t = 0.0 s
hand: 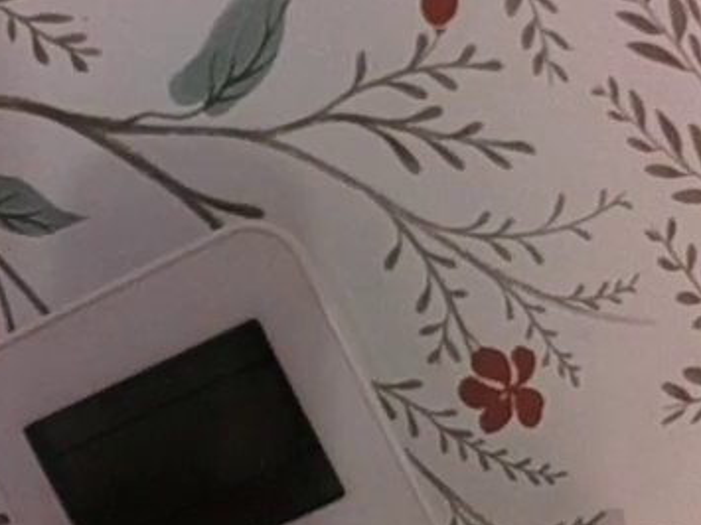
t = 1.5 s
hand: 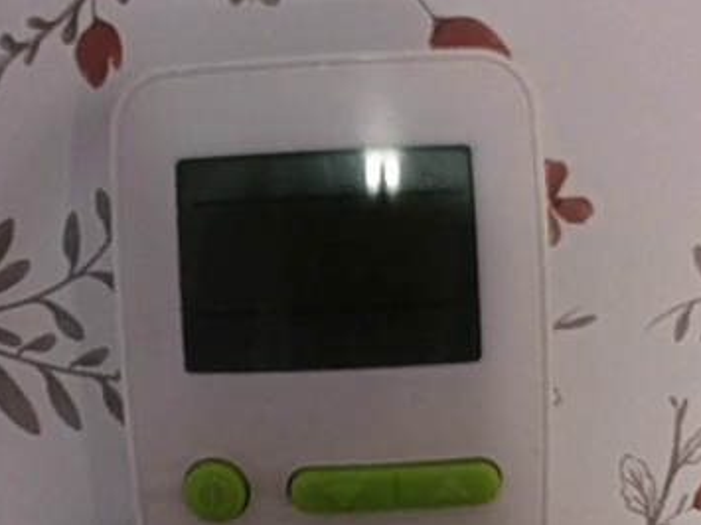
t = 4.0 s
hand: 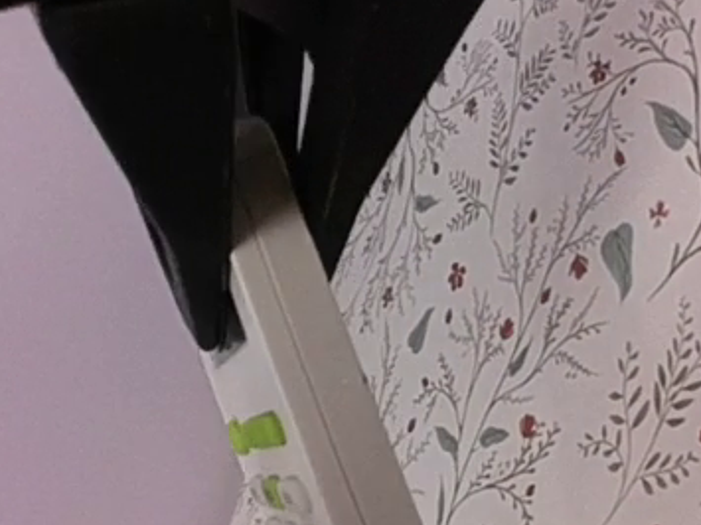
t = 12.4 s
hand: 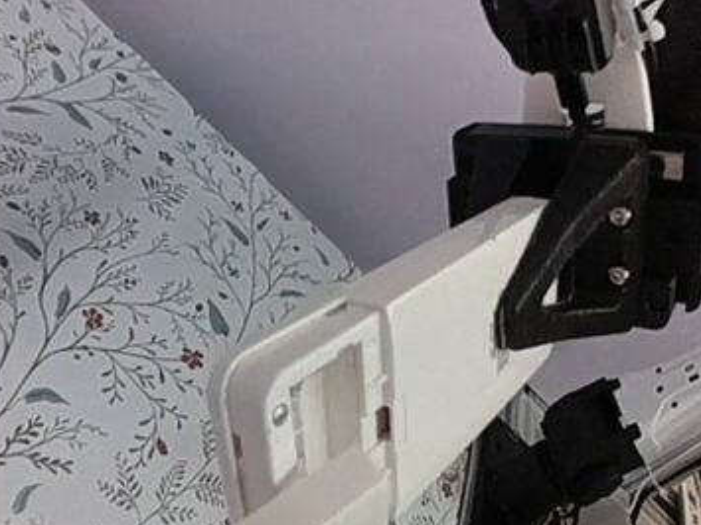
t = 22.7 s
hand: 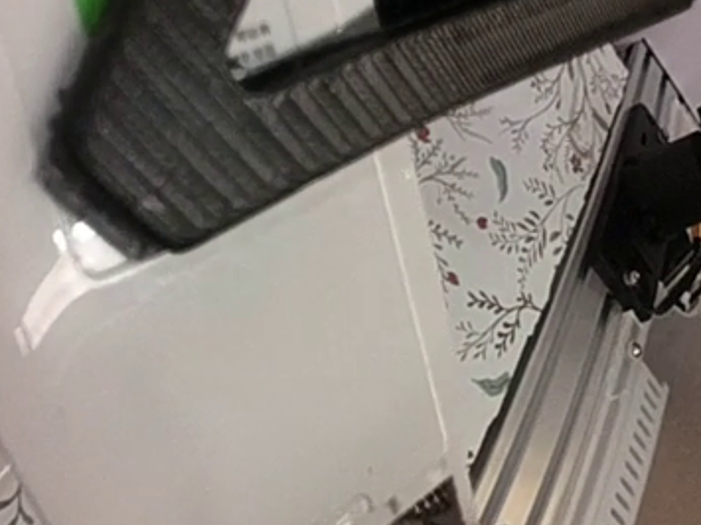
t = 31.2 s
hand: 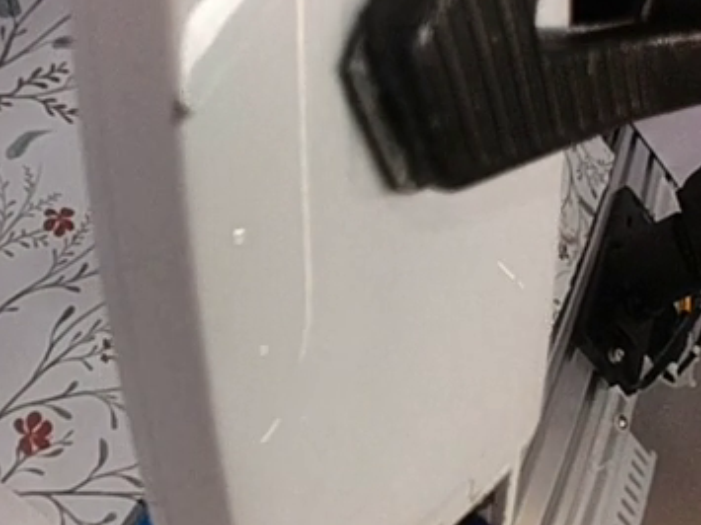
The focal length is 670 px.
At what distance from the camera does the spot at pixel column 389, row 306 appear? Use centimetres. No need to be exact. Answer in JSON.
{"answer_cm": 6}

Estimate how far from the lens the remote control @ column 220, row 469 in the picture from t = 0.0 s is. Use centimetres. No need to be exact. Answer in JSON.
{"answer_cm": 8}

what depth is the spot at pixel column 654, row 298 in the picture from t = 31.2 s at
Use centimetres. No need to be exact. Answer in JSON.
{"answer_cm": 46}

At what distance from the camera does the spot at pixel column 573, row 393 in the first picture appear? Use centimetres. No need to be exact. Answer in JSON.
{"answer_cm": 10}

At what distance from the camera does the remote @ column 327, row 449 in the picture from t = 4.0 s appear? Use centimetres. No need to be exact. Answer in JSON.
{"answer_cm": 10}

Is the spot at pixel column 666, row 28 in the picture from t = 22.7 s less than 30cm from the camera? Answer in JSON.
{"answer": false}

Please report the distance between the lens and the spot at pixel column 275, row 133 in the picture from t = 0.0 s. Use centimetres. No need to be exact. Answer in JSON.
{"answer_cm": 10}

